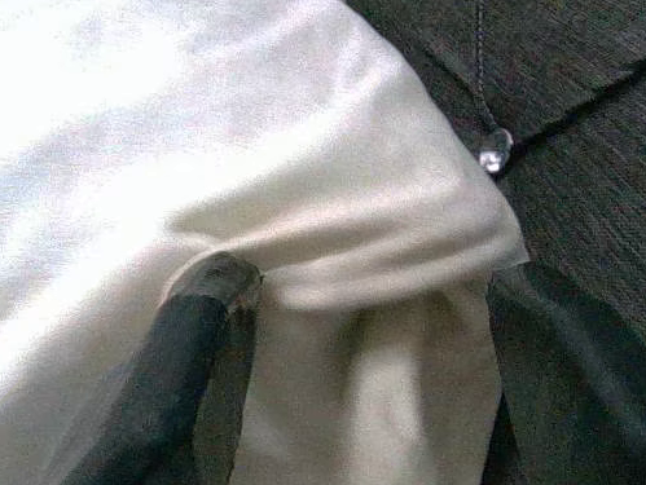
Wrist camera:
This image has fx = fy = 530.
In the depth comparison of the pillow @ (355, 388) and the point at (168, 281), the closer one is the point at (168, 281).
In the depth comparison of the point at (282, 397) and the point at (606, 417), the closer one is the point at (606, 417).
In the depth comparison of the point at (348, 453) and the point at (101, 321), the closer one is the point at (101, 321).
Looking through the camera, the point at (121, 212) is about 10.2 centimetres away.
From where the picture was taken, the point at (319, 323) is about 10.9 centimetres away.
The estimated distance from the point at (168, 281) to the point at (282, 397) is 3.4 centimetres.
